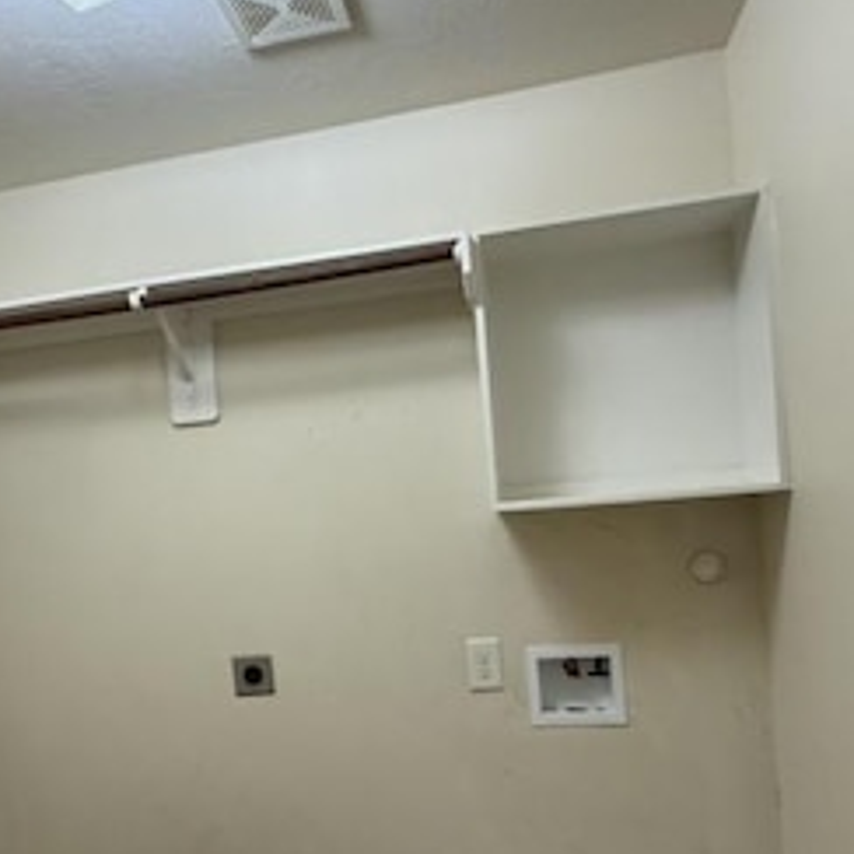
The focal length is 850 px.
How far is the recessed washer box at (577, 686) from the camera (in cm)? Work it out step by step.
Edge pixels: (528, 686), (624, 686)
Real size ≈ 22.1 cm
Size in the image = 624 - 528 = 96 px
Distance = focal length · real size / size in the image = 850 · 22.1 / 96 = 195.7 cm
